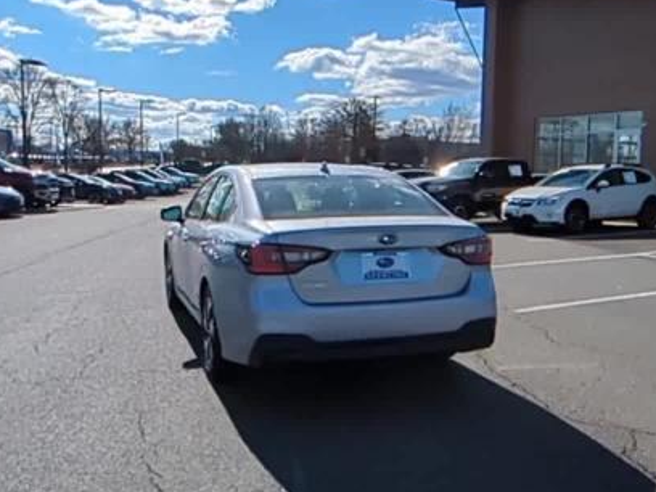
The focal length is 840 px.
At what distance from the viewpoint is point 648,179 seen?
1996 cm

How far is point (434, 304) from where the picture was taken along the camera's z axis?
522 centimetres

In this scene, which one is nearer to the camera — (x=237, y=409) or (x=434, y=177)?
(x=237, y=409)

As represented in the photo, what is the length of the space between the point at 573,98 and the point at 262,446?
24762 mm

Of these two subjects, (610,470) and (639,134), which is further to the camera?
(639,134)

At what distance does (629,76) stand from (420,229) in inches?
892

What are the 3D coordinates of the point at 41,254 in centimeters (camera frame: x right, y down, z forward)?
(-514, 16, 1508)

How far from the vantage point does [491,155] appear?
97.5ft

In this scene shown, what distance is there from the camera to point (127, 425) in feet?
16.8

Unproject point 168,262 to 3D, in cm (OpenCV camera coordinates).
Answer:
(-170, 18, 890)

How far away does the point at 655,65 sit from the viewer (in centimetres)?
2493

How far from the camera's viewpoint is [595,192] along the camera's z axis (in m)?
18.9

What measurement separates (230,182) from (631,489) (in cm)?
376

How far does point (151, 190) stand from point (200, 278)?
49.4 m

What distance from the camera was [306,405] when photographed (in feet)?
18.1

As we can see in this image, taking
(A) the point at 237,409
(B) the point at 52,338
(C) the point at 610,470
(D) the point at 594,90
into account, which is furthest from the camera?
(D) the point at 594,90

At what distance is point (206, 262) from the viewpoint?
6089 millimetres

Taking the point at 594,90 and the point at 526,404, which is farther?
the point at 594,90

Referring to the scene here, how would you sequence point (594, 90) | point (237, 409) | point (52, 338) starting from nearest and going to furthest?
point (237, 409) < point (52, 338) < point (594, 90)

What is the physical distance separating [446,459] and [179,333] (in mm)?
3784

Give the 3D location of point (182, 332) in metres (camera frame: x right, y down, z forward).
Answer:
(-1.35, 0.80, 7.79)

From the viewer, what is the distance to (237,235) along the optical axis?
215 inches

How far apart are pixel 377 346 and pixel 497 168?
17.9m
